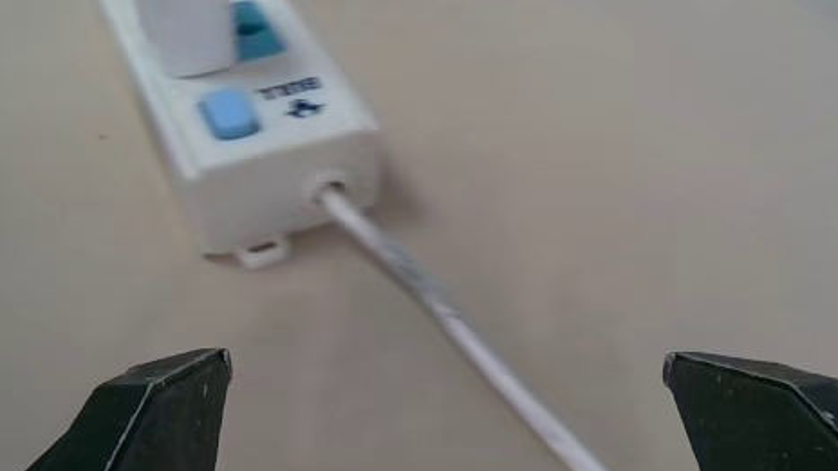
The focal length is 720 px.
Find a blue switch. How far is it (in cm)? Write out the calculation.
Position in the image: (228, 114)
Edge pixels: (206, 126), (251, 103)
Size in the image = √((251 - 206)² + (126 - 103)²) = 51 px
Actual size ≈ 1.4 cm
Depth = focal length × actual size / size in the image = 720 × 1.4 / 51 = 19.8 cm
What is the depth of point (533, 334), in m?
0.210
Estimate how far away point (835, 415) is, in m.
0.070
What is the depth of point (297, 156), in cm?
19.9
